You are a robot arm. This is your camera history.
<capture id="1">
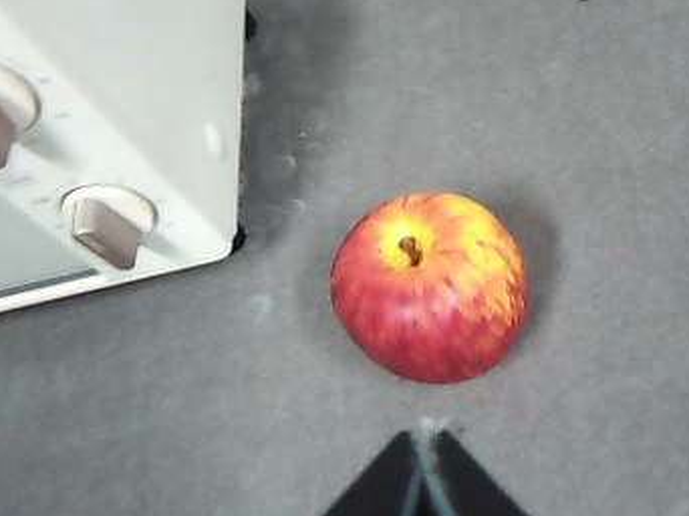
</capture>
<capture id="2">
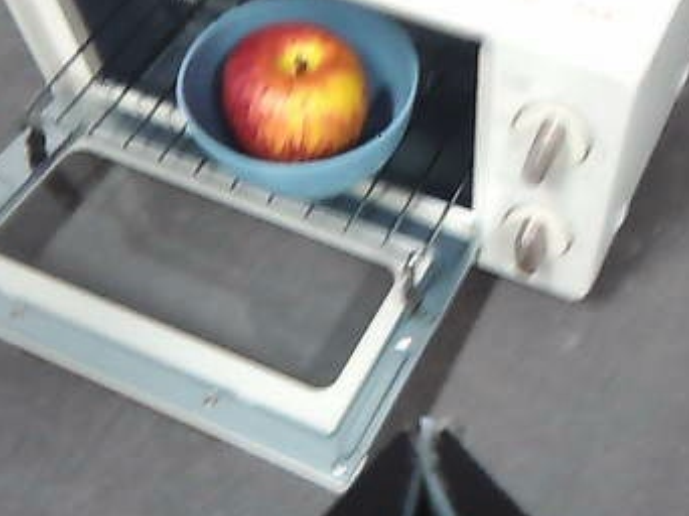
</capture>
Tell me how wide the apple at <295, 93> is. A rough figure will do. 0.07 metres
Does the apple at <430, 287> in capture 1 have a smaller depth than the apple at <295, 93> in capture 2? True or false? True
